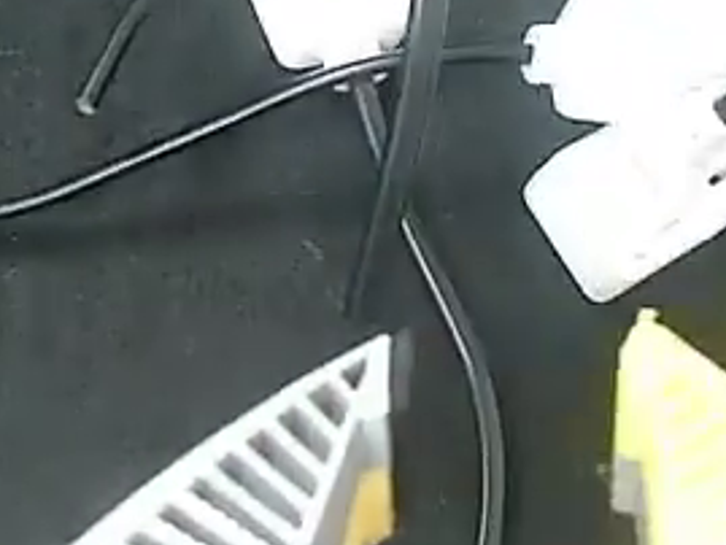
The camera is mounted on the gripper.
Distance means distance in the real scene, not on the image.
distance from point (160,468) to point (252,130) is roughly 67 millimetres
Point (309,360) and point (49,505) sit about 51 millimetres from each other.
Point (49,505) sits 222 millimetres from the camera.
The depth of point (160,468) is 227 millimetres.
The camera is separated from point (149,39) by 245 millimetres.
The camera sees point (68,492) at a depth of 223 millimetres.
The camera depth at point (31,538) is 220 millimetres.
